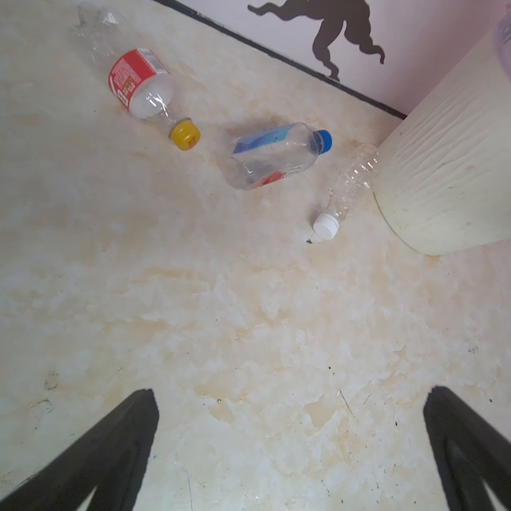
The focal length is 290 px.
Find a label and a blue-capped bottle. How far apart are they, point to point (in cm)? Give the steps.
Label: at (138, 66), depth: about 28.9 cm
Blue-capped bottle: at (254, 151), depth: about 33.7 cm
Offset in the image plane: about 13.1 cm
Depth offset = 33.7 - 28.9 = 4.8 cm
Straight-line distance = sqrt(offset in the image plane^2 + depth offset^2) = sqrt(13.1^2 + 4.8^2) = 14.0 cm
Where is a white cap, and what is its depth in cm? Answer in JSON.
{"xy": [325, 226], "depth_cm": 37.6}
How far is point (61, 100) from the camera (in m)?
0.305
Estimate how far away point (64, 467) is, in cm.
6.3
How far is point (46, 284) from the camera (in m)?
0.255
